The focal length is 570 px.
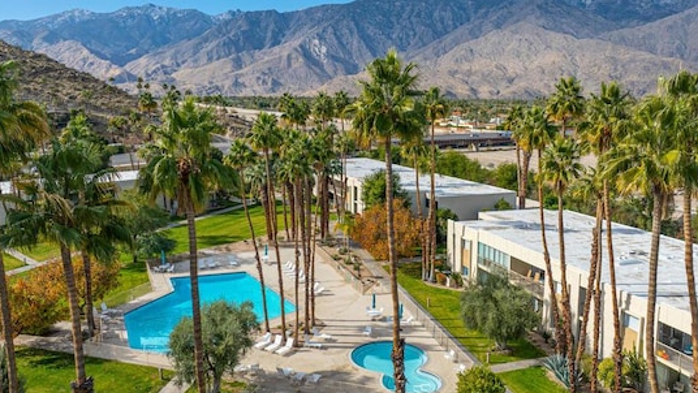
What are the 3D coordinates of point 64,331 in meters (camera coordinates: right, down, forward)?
(-18.97, 8.99, 38.21)

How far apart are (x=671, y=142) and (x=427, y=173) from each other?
55813mm

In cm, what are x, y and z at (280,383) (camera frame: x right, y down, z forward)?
(-370, 1015, 3095)

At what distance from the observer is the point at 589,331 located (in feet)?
107

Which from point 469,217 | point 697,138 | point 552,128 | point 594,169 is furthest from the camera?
point 469,217

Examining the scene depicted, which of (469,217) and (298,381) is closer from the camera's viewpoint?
(298,381)

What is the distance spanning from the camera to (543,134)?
34.3 metres

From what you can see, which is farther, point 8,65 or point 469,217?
point 469,217

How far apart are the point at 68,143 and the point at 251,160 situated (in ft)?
80.1

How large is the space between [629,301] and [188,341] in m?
22.4

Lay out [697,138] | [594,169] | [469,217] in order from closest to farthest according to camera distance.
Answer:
[697,138] → [594,169] → [469,217]

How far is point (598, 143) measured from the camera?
2775 centimetres

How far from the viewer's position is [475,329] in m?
35.4

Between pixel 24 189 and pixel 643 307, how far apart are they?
27547 millimetres

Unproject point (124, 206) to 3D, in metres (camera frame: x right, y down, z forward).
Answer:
(-7.53, 0.33, 19.16)

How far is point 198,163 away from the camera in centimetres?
2001

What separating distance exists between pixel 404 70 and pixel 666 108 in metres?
9.05

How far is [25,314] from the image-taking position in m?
34.4

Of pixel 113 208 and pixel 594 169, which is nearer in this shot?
pixel 113 208

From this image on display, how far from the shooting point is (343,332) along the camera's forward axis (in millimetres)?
38511

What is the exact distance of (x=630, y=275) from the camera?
108 ft

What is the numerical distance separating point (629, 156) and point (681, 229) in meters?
37.4

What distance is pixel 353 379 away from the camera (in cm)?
3145
